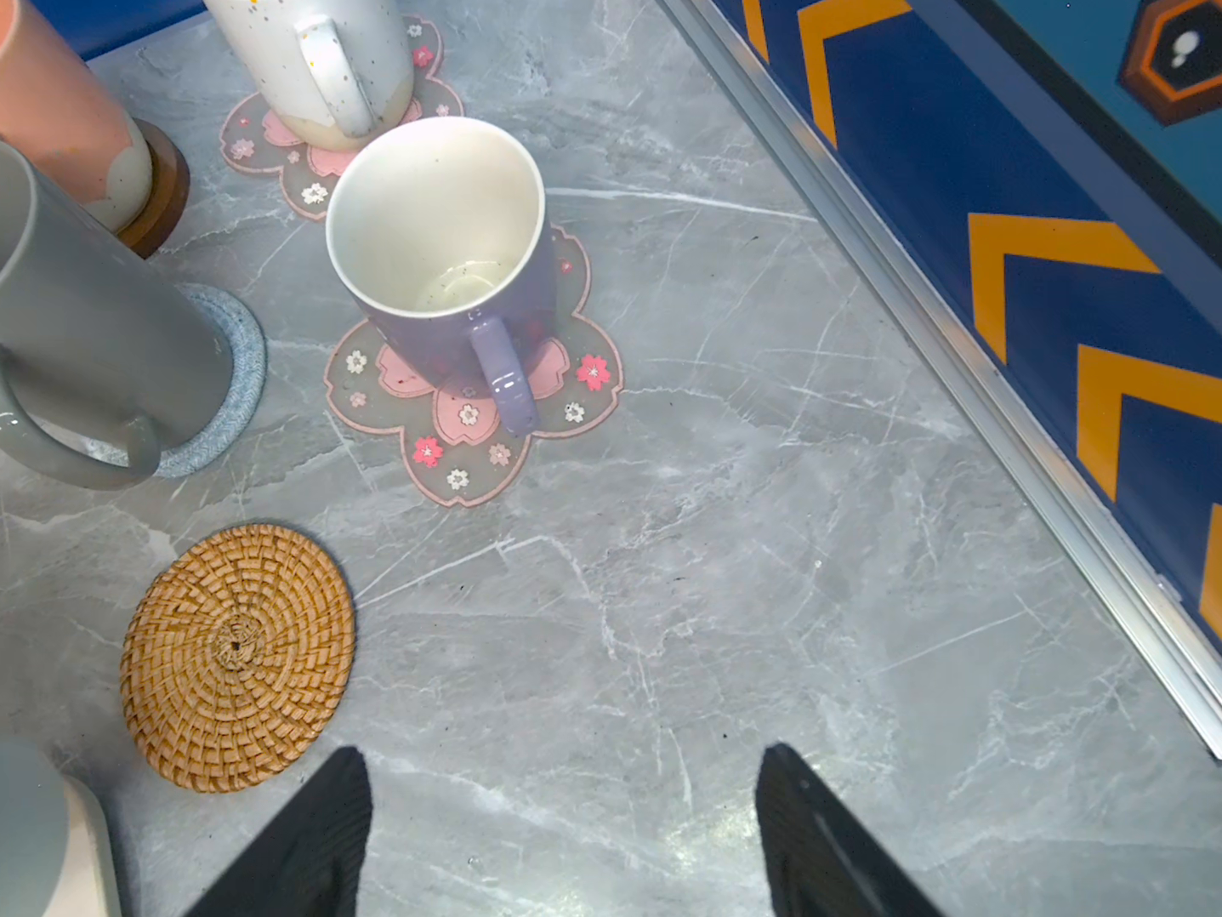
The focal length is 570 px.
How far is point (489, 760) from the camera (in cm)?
24.3
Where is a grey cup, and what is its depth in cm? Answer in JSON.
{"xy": [67, 349], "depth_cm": 21.7}
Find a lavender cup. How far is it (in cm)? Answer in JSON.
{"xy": [436, 214], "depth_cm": 27.0}
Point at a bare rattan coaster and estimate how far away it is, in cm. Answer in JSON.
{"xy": [237, 653], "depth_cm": 26.0}
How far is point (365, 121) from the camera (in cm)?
28.7
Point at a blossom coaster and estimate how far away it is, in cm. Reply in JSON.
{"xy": [464, 458], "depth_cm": 28.4}
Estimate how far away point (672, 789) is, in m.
0.234
